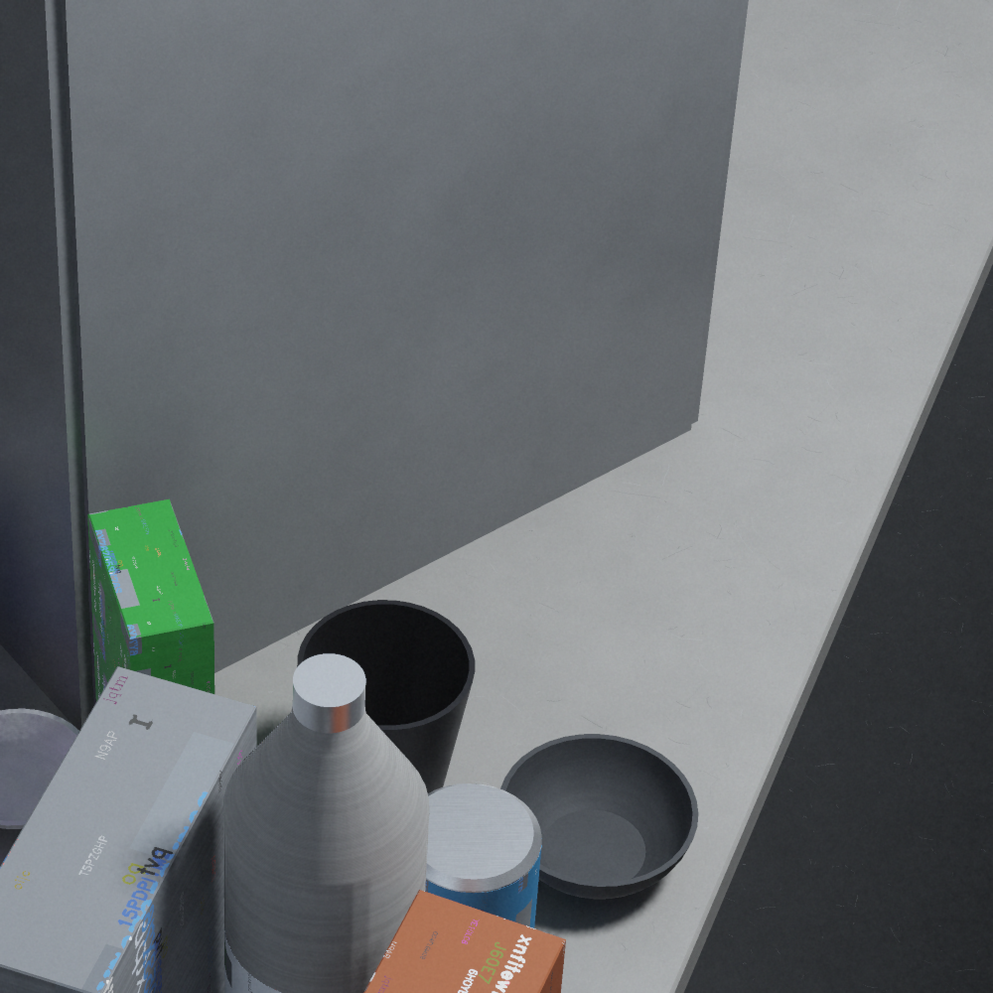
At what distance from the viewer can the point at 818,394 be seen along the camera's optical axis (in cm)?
204.6

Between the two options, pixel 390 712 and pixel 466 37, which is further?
pixel 390 712

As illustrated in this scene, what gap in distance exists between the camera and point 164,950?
1521mm

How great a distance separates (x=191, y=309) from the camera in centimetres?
167.7

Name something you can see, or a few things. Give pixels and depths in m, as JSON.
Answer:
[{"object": "bowl", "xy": [605, 813], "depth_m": 1.802}]

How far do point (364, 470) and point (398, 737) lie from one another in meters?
0.179

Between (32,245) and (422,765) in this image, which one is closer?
(32,245)

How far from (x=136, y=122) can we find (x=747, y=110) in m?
0.738

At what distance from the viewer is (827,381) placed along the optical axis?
6.742 feet

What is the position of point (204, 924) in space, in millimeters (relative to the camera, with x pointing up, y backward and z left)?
(-192, -1575, 131)

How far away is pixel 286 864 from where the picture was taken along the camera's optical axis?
1.465m

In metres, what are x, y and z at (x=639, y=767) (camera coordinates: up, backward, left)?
(-0.139, -1.798, -0.074)

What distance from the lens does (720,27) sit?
1810 mm

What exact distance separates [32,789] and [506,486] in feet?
1.053

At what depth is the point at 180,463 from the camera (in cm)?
174.1

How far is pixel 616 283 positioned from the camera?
188.6cm

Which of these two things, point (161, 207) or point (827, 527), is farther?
point (827, 527)

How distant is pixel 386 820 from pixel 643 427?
0.562 m
